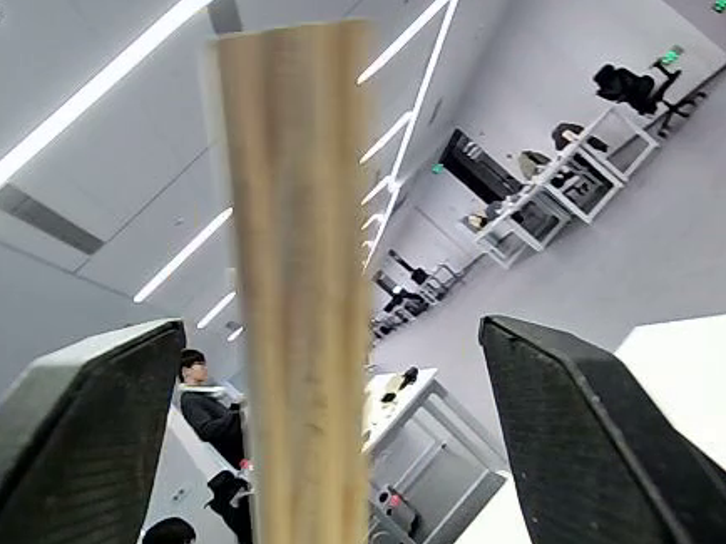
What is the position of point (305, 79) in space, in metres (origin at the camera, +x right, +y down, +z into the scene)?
(-0.011, -0.037, 0.100)

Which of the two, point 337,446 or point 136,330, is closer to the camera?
point 136,330

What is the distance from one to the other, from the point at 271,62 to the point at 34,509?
3.27 inches

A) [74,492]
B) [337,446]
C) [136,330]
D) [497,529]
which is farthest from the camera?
[497,529]

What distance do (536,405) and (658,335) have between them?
77.2 cm

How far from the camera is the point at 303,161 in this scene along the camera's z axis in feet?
0.342

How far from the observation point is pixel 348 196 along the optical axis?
0.109 m

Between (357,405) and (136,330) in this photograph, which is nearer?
(136,330)

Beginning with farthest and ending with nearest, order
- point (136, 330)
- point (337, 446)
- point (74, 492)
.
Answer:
point (337, 446)
point (136, 330)
point (74, 492)

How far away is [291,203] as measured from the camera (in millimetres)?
106

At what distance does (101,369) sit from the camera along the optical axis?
68 mm

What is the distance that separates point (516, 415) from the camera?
0.291 ft

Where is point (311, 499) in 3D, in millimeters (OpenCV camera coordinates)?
(-13, 60, 130)

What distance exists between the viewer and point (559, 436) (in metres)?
0.073

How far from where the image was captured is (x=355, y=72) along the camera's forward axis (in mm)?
104

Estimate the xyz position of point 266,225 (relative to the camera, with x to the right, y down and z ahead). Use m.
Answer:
(-0.020, -0.010, 0.106)

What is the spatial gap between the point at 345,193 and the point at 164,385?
53 millimetres

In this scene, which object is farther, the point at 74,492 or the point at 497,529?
the point at 497,529

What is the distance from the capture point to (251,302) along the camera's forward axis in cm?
11.1

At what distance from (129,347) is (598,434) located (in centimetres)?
6.8

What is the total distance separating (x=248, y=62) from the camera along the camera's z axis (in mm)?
98
